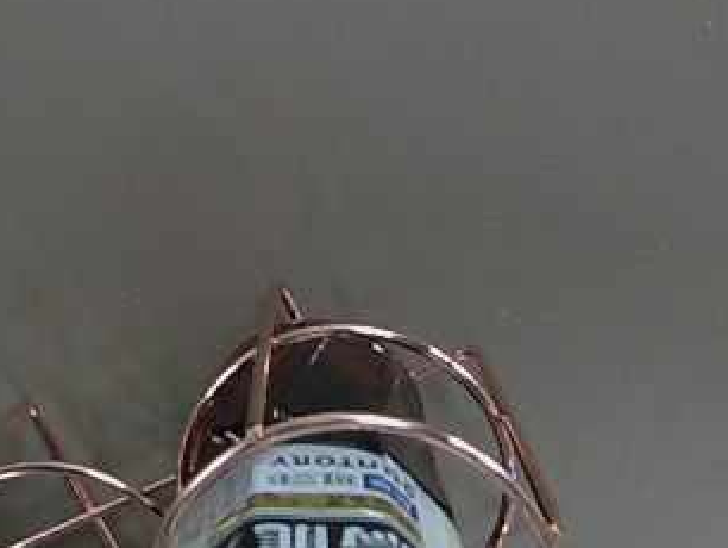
(1) Not the pixel distance, the real one: how far is the point at (x=22, y=332) from the point at (x=336, y=418)? (in inches)
Solution: roughly 5.4 inches
(2) In this picture, how far from the camera is the point at (x=136, y=422)? (in inches)
Solution: roughly 13.9 inches
(3) Depth to the point at (x=693, y=94), please. (in inches)
Solution: roughly 13.6 inches
